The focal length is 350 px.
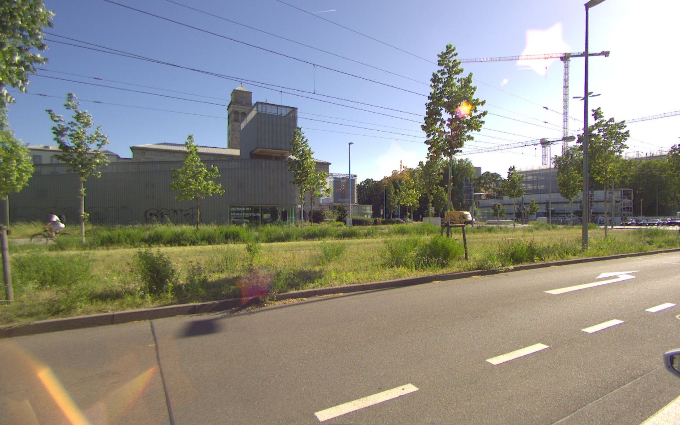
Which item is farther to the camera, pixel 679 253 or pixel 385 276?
pixel 679 253

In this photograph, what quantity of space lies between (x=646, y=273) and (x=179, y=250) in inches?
515

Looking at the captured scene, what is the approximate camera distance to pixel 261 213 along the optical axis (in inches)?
1500

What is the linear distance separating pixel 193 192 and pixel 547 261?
108 ft

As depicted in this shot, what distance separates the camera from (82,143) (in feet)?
48.0

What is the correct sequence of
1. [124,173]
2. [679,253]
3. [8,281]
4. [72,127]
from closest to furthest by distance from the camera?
[8,281], [679,253], [72,127], [124,173]

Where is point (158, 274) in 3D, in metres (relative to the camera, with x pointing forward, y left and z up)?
(5.87, 3.10, -0.95)

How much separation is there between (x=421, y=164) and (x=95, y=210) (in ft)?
94.1

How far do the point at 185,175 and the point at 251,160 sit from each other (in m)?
9.53

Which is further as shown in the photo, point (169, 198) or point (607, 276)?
point (169, 198)

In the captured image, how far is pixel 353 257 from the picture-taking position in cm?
1014

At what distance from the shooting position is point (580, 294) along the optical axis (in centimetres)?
630

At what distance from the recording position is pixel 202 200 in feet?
116

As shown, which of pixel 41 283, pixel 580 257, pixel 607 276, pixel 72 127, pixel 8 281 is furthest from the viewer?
pixel 72 127

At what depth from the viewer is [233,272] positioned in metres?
7.45

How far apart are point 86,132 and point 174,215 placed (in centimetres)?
2038

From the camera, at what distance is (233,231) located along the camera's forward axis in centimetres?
1581

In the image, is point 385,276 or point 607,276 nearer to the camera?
point 385,276

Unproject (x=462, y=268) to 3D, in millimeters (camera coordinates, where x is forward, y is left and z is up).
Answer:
(8030, -2748, -1196)

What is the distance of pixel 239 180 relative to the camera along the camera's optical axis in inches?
1457

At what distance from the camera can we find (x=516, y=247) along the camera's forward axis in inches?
396

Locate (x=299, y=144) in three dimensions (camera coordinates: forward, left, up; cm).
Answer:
(1943, 238, 379)

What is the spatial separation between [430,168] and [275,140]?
20.4m
